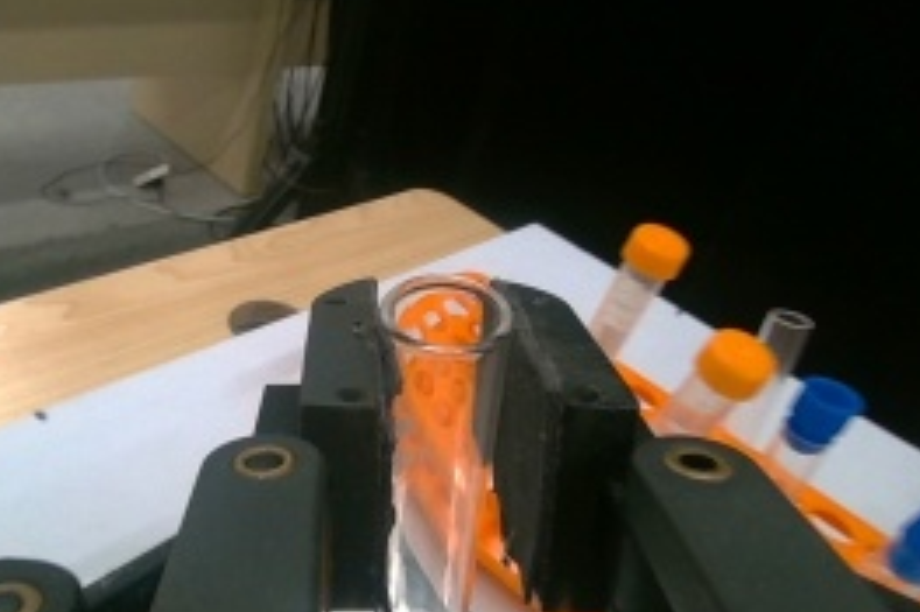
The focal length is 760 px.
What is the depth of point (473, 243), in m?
0.575
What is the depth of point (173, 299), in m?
0.439
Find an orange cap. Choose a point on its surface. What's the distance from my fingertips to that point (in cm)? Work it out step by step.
Where the fingertips would meet: pixel (423, 349), depth ≈ 11.2 cm
Orange cap: pixel (736, 361), depth ≈ 22.7 cm
Ahead = object depth - fingertip depth = 22.7 - 11.2 = 11.5 cm
Right of the fingertips ≈ 10.4 cm
Down from the fingertips ≈ 0.6 cm
Straight-line distance = sqrt(ahead^2 + right^2 + down^2) = sqrt(11.5^2 + 10.4^2 + 0.6^2) = 15.5 cm
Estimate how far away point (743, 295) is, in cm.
108.1
